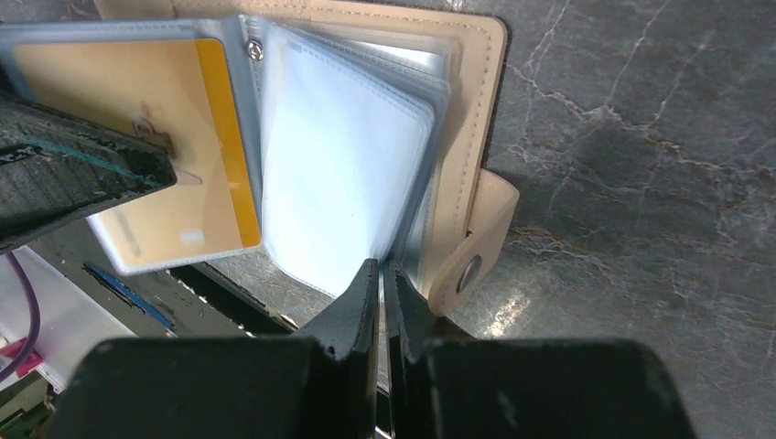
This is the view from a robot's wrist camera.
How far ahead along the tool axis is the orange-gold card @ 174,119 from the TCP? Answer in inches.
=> Still 1.3 inches.
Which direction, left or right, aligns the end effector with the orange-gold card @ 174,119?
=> Should be left.
